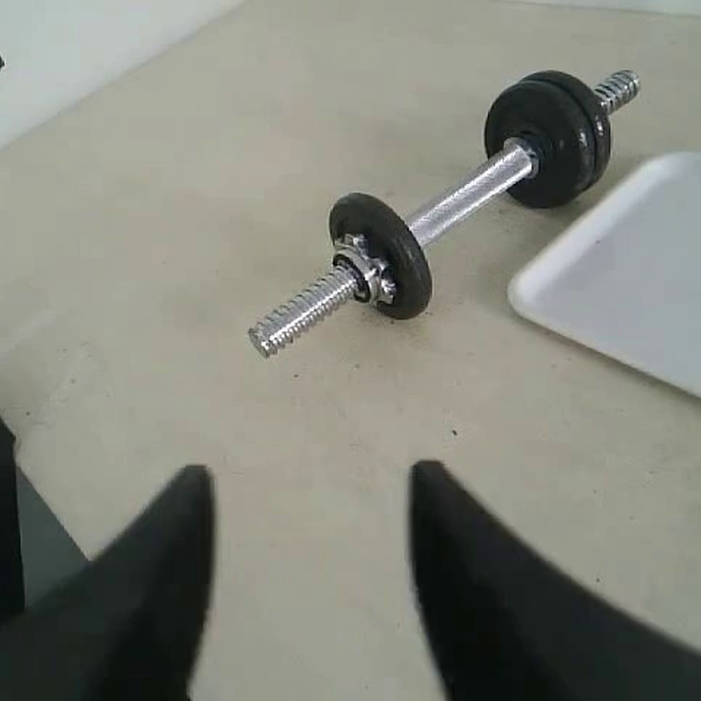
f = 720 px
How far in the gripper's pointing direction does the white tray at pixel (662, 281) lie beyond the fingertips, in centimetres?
32.8 cm or so.

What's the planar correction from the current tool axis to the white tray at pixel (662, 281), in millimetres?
The gripper should go 220 mm right and 61 mm down.

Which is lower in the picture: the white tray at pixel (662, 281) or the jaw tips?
In the picture, the jaw tips appear lower than the white tray at pixel (662, 281).

